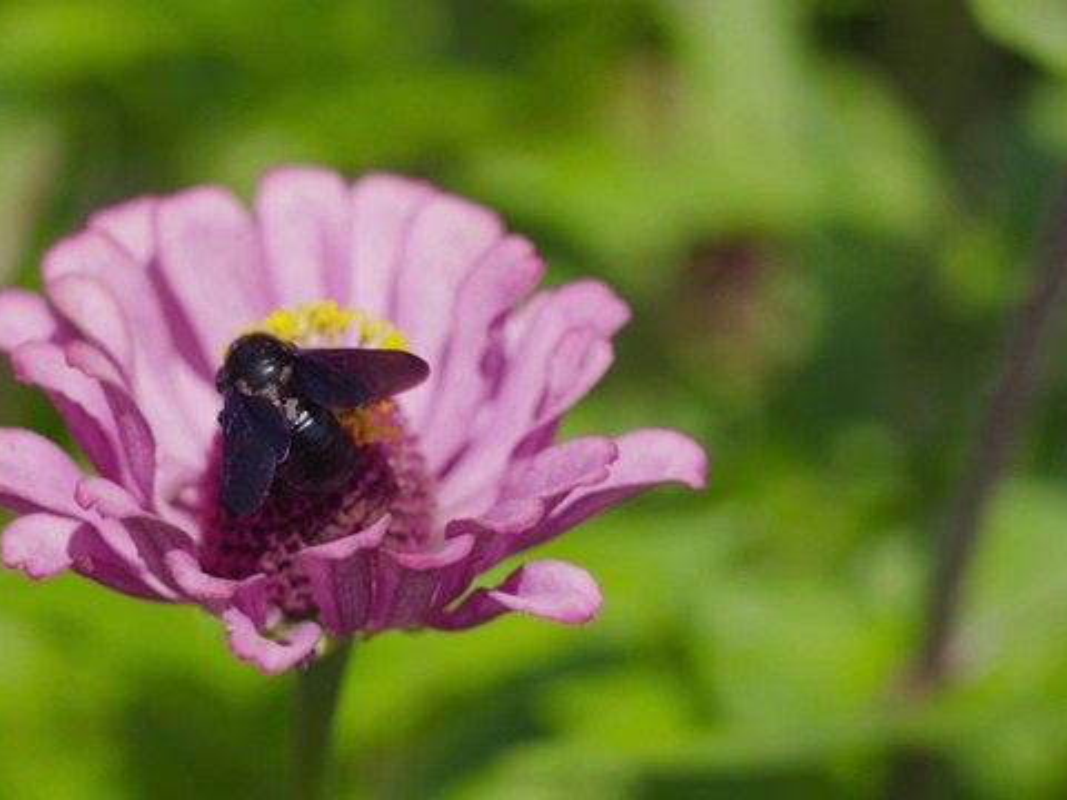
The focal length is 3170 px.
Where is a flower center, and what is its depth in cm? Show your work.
Position in the image: (338, 503)
Endpoints: (276, 603), (390, 325)
Size in pixels = sqrt((390 - 276)^2 + (603 - 325)^2) = 300 px
Real size: about 3.1 cm
Depth = focal length * real size / size in pixels = 3170 * 3.1 / 300 = 32.8 cm
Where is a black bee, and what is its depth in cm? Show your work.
Position in the image: (296, 412)
Endpoints: (221, 465), (403, 352)
Size in pixels = sqrt((403 - 221)^2 + (465 - 352)^2) = 214 px
Real size: about 2.1 cm
Depth = focal length * real size / size in pixels = 3170 * 2.1 / 214 = 31.1 cm
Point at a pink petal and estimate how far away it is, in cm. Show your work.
Position in the image: (158, 338)
Endpoints: (118, 205), (196, 470)
Size in pixels = sqrt((196 - 118)^2 + (470 - 205)^2) = 276 px
Real size: about 2.9 cm
Depth = focal length * real size / size in pixels = 3170 * 2.9 / 276 = 33.3 cm
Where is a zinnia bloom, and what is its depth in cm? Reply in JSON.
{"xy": [410, 447], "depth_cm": 33.5}
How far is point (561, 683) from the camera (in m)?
0.444
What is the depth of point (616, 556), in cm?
44.3
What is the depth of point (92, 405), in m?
0.310
